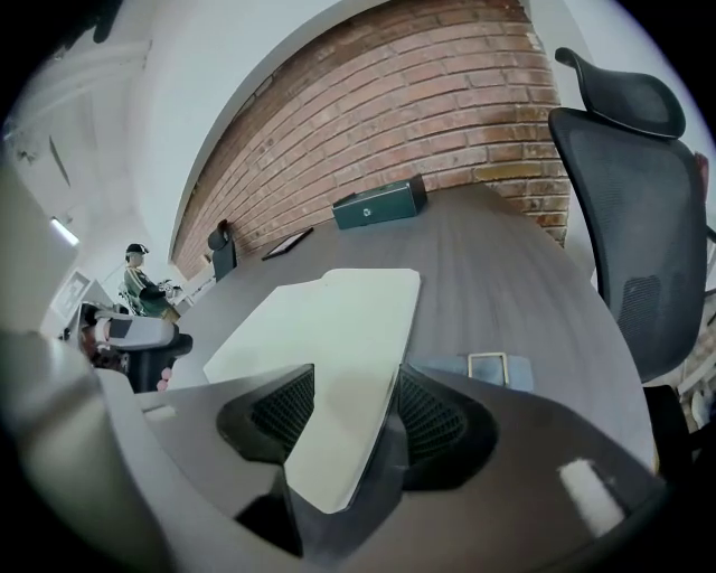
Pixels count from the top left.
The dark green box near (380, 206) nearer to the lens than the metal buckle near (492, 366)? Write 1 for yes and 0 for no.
0
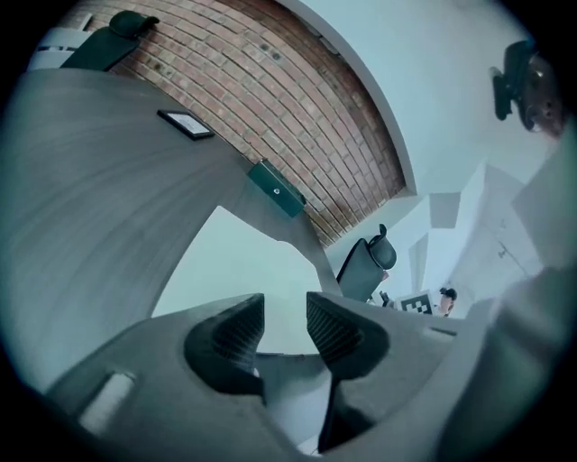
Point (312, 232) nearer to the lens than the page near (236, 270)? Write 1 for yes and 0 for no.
0
